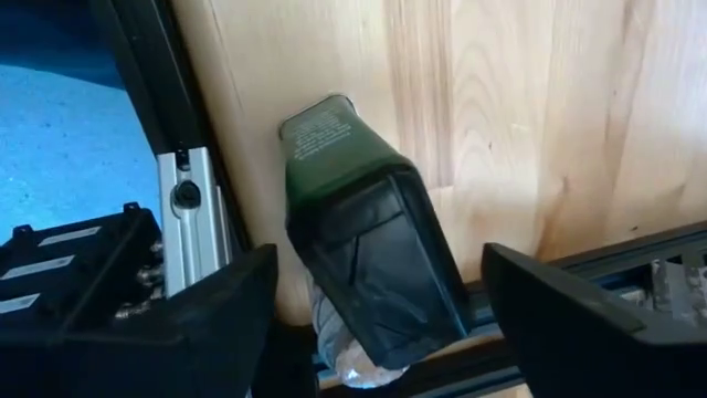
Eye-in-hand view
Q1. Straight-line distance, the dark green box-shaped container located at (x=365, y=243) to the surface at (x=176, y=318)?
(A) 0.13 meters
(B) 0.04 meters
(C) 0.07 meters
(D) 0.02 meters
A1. B

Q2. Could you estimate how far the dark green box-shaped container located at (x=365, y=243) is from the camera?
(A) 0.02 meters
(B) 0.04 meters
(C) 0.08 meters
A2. C

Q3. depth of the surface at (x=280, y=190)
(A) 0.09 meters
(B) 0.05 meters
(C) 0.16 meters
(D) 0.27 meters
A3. C

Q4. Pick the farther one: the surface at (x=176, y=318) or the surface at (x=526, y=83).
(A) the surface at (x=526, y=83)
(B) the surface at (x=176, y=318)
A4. A

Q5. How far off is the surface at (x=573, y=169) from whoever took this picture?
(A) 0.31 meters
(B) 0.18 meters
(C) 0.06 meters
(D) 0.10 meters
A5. B

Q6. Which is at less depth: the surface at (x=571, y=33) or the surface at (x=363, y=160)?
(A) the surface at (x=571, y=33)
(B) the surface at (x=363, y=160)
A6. B

